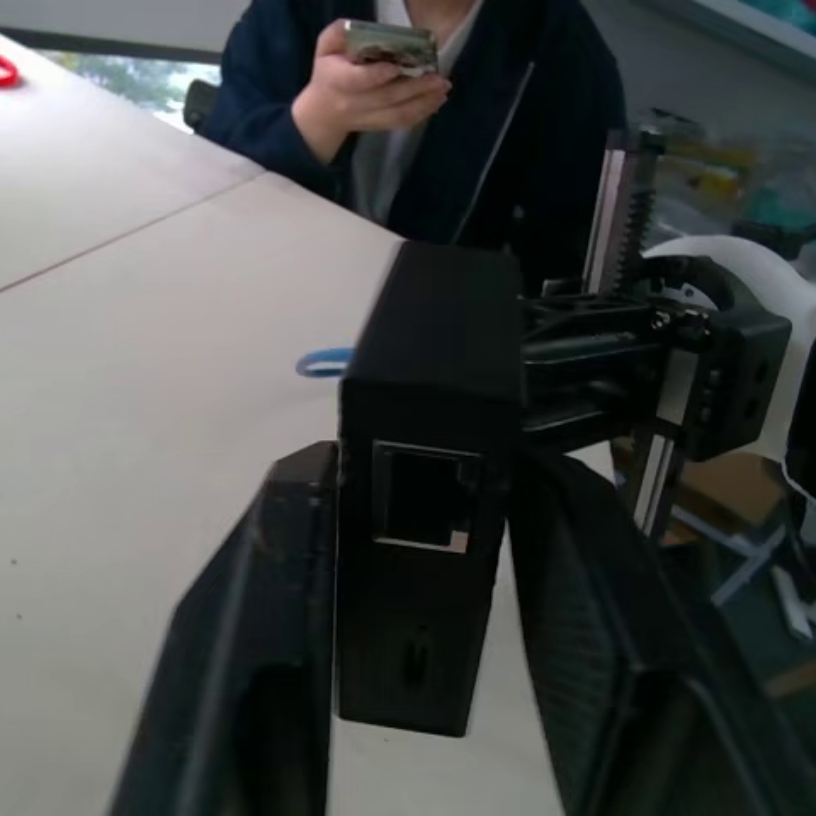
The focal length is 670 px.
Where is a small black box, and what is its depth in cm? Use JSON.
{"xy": [434, 381], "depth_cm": 7.9}
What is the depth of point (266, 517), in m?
0.076
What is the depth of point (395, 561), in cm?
8.8
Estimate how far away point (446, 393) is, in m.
0.078
